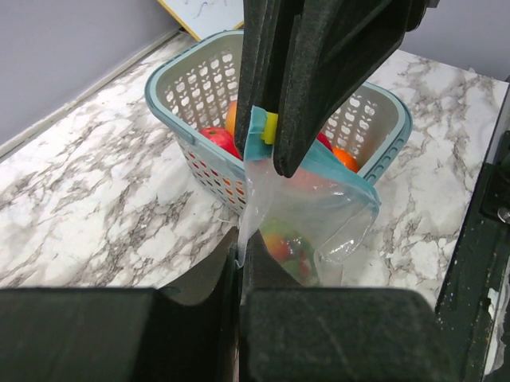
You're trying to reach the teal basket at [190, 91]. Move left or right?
Left
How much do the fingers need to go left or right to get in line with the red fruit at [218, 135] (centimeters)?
Left: 4.7 centimeters
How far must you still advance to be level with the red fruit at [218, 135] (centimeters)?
27.4 centimeters
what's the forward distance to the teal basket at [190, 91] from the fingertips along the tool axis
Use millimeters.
309 millimeters
